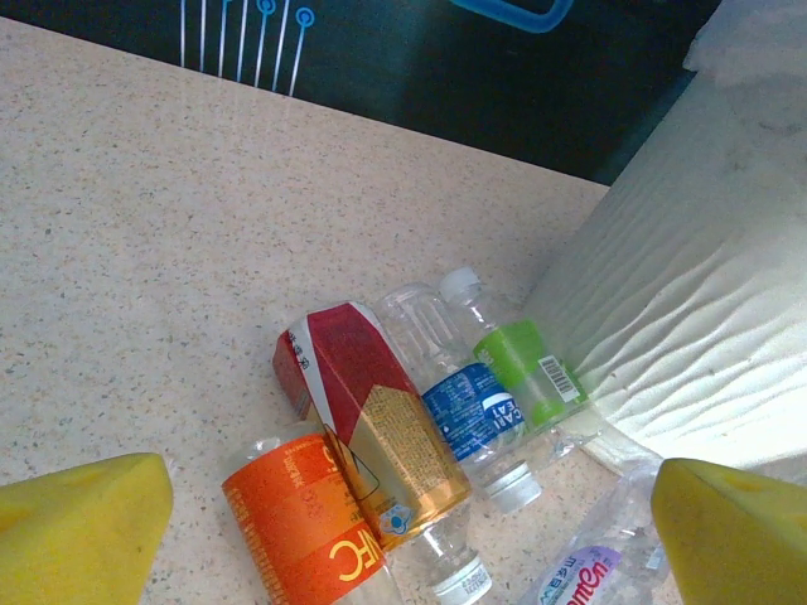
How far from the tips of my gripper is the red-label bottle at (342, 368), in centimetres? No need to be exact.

Approximately 19 cm

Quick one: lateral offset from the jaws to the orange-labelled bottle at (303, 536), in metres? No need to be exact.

Left by 0.05 m

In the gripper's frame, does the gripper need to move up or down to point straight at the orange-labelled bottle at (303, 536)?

Down

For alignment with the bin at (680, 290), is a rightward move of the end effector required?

Yes

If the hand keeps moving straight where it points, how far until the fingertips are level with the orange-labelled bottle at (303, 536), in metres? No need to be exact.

Approximately 0.09 m

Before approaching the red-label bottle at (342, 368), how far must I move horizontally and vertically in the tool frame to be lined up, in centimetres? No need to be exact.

Left by 4 cm, down by 9 cm

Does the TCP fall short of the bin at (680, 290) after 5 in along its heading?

Yes

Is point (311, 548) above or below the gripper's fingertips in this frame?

Below

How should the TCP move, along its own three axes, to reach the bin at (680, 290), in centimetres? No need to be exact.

Right by 15 cm, down by 5 cm, forward by 18 cm

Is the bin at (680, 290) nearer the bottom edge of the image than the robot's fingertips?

No

